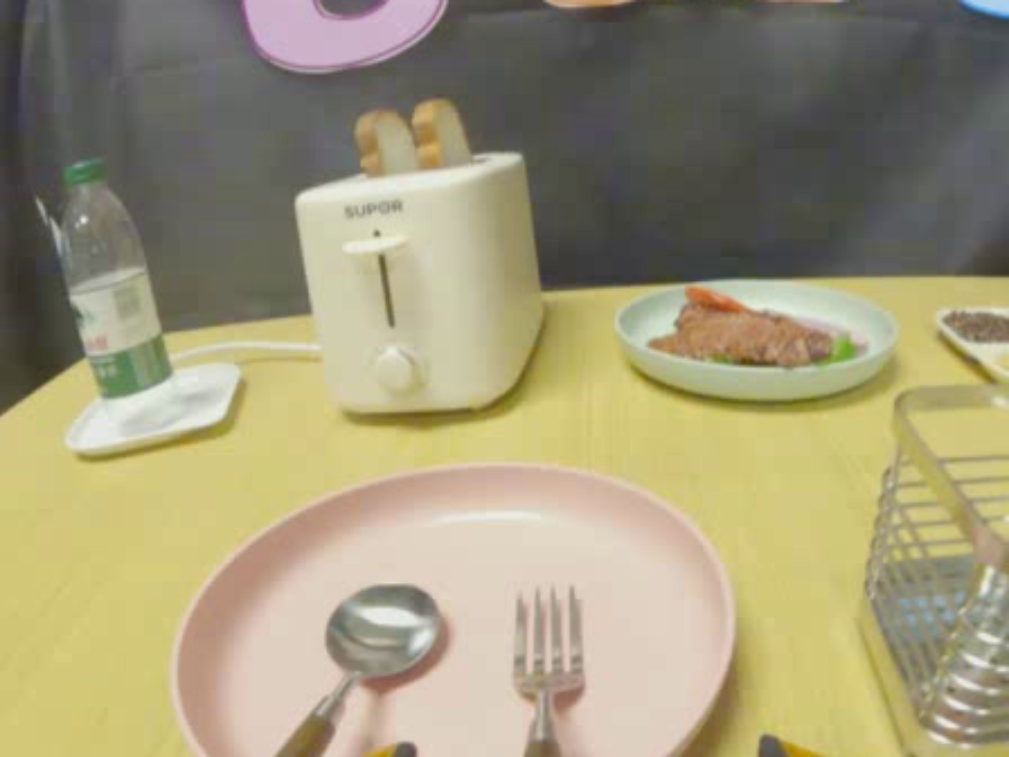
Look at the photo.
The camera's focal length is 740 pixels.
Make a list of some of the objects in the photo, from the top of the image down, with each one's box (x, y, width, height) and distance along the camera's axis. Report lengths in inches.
1. white toaster: [295, 153, 248, 259]; 16.2 in
2. green plastic bottle: [56, 158, 115, 257]; 16.4 in
3. oval food plate: [615, 279, 284, 122]; 22.2 in
4. cooked meat: [651, 302, 185, 65]; 19.2 in
5. small white dish: [65, 363, 178, 94]; 20.7 in

